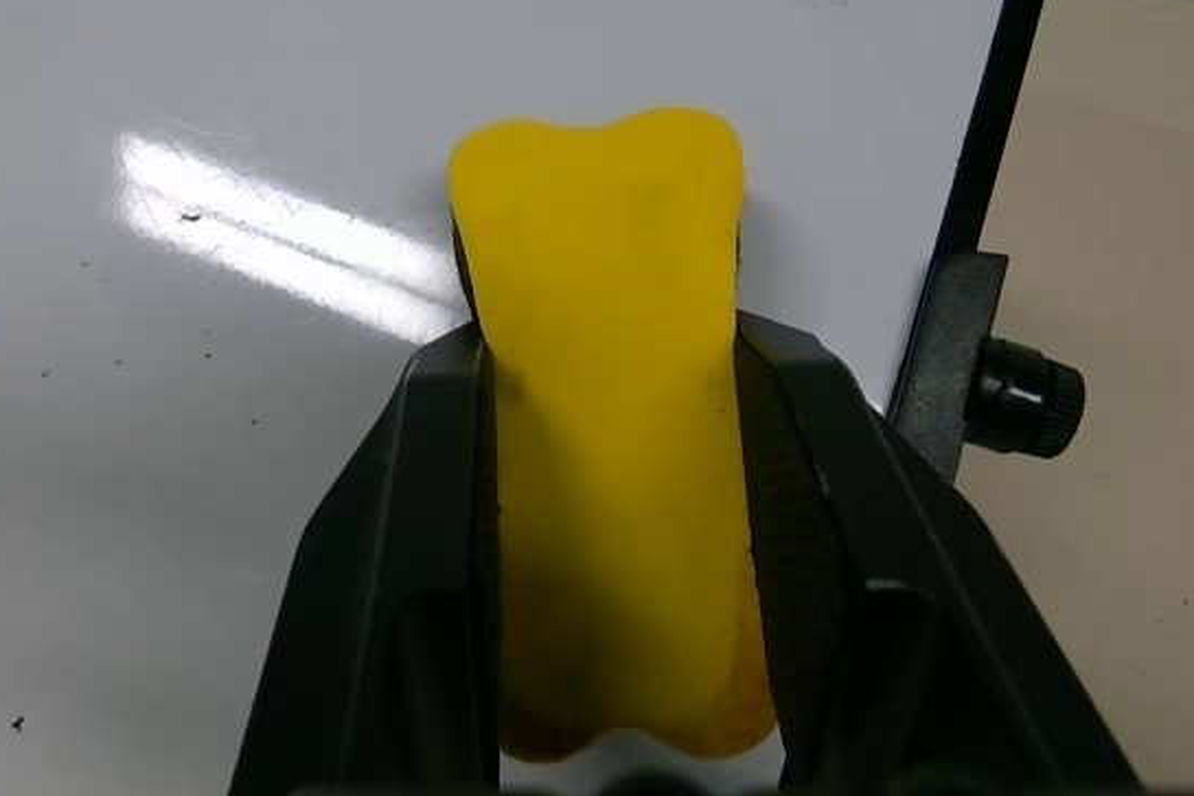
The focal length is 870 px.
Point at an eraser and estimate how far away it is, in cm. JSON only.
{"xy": [605, 404], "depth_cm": 9.3}
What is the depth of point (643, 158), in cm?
10.0
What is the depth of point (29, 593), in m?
0.117
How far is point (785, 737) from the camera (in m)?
0.076
